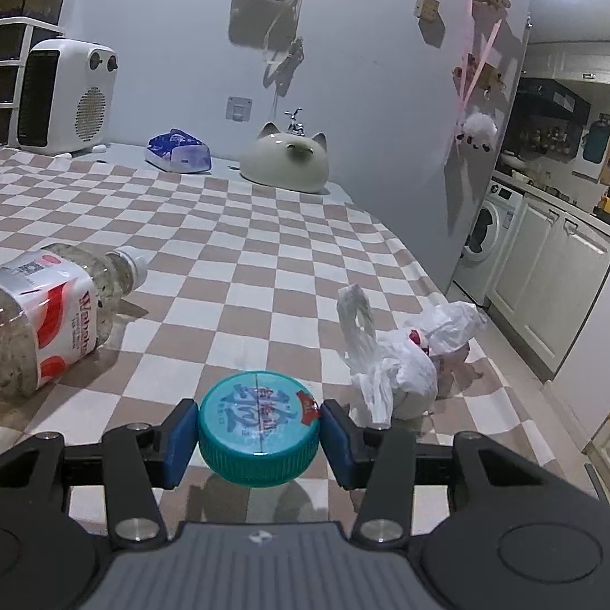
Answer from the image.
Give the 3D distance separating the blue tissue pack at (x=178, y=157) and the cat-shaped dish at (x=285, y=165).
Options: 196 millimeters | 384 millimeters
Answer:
196 millimeters
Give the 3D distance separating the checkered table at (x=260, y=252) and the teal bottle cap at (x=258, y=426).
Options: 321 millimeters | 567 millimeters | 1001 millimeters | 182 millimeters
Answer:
321 millimeters
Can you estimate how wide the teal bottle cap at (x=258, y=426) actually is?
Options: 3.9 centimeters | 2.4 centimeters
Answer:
3.9 centimeters
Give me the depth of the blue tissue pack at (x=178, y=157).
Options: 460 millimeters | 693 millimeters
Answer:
693 millimeters
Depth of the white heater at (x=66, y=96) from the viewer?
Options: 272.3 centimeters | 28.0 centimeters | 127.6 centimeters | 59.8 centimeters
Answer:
59.8 centimeters
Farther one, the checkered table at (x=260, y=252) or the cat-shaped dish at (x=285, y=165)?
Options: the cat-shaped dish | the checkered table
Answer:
the cat-shaped dish
